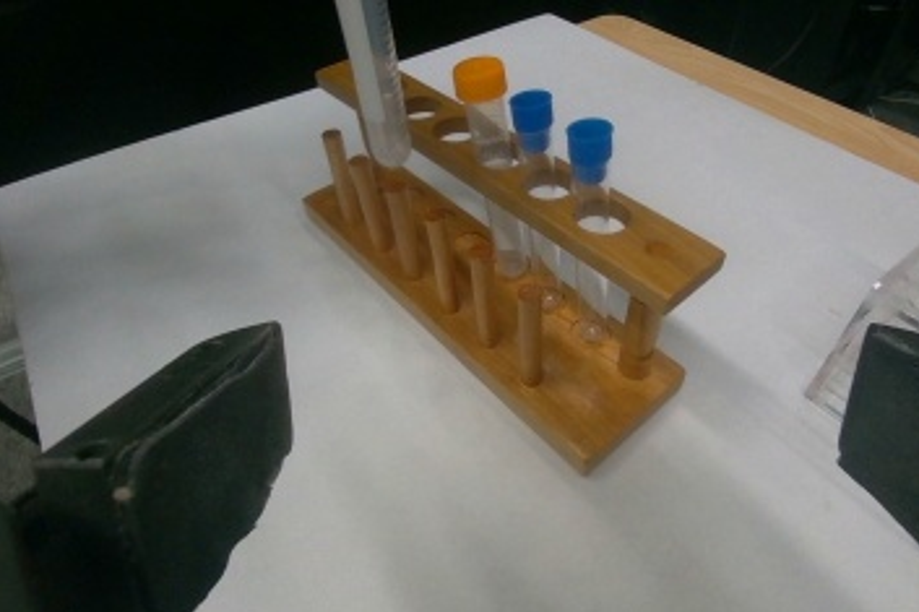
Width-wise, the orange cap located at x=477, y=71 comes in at 1.8 cm.
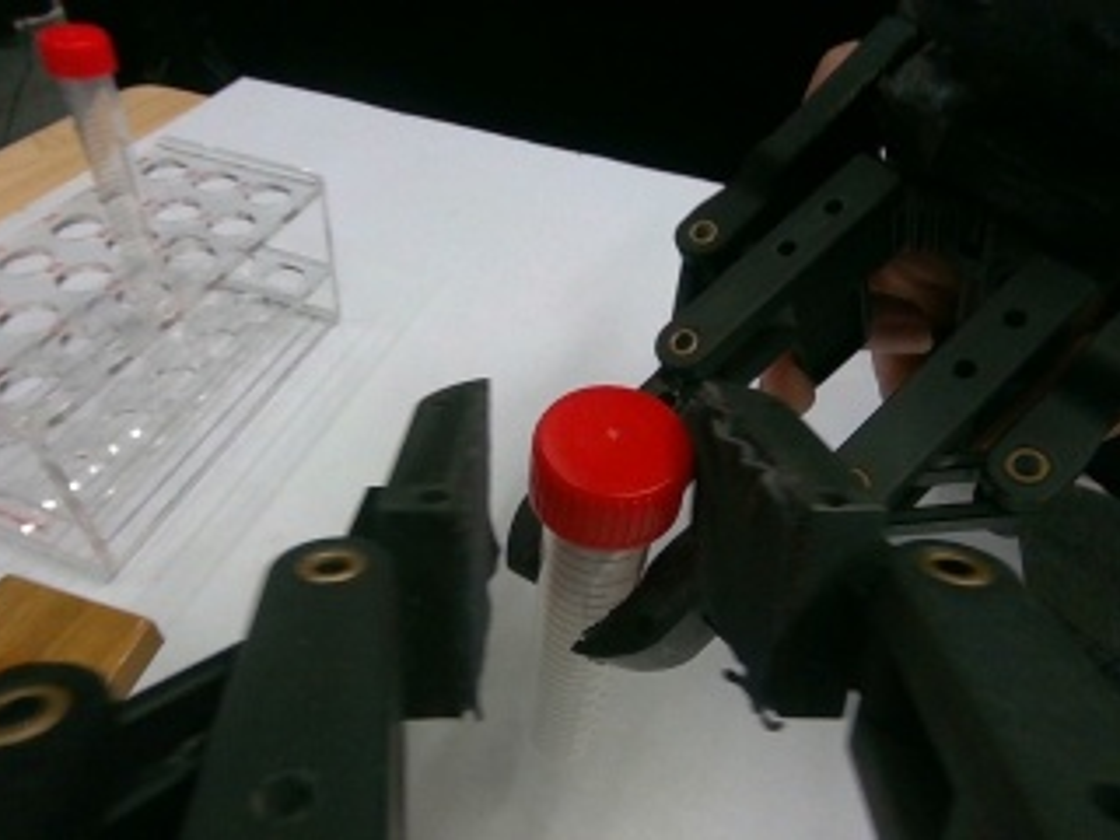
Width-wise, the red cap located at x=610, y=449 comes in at 2.0 cm.
